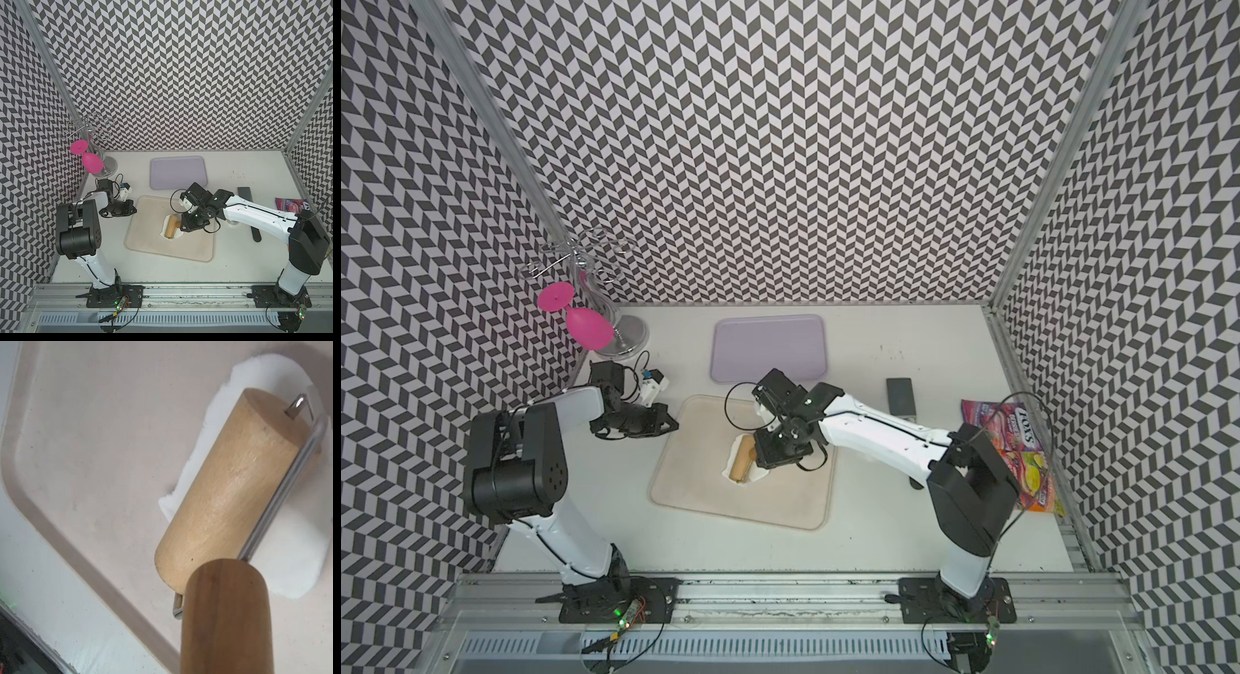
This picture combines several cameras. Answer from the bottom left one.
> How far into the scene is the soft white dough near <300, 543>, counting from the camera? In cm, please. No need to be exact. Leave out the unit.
15
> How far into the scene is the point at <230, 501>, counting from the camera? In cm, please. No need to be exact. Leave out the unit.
13
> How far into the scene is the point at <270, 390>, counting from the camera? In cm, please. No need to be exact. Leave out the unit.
16
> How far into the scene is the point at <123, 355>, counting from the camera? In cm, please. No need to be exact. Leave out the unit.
21
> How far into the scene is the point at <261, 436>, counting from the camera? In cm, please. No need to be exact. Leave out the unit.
12
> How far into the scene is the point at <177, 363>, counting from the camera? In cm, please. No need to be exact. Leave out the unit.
19
